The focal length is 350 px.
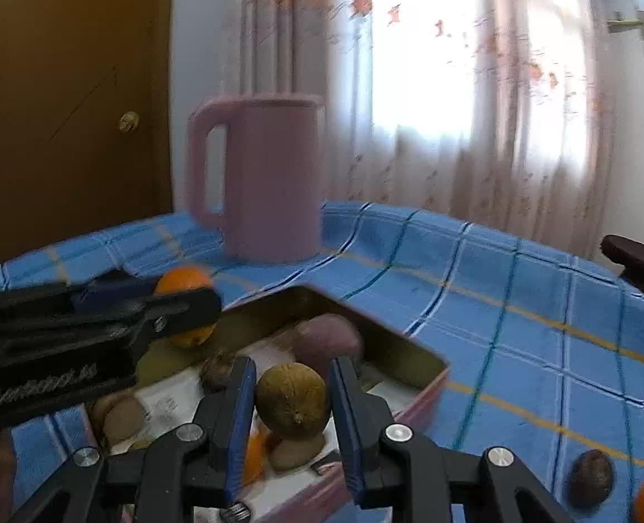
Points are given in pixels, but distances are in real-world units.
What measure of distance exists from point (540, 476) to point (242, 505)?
184 mm

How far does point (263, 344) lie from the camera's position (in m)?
0.276

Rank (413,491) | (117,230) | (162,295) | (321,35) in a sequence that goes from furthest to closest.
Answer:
(321,35) → (117,230) → (162,295) → (413,491)

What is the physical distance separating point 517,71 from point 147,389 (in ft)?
5.557

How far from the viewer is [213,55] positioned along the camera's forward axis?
2.675ft

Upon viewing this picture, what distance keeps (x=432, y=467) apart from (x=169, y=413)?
0.190 metres

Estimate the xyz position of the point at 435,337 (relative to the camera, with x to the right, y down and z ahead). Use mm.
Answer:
(105, 69, 300)

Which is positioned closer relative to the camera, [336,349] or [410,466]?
[410,466]

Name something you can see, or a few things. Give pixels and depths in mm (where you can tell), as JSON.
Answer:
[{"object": "purple fruit", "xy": [330, 341], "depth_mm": 218}, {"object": "brown kiwi", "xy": [292, 400], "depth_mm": 106}, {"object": "dark fruit", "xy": [591, 478]}]

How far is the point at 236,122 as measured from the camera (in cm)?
37.9

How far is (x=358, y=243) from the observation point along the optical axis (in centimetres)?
48.5

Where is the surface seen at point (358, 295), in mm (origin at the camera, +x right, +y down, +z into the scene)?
(39, 36, 368)

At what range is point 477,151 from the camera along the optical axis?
49.93 inches

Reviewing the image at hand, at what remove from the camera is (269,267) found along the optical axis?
424 mm

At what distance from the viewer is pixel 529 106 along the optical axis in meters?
1.285

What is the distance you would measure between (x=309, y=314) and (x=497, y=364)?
0.569 feet

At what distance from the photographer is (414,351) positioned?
22.1 cm

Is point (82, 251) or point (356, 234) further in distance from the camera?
point (356, 234)
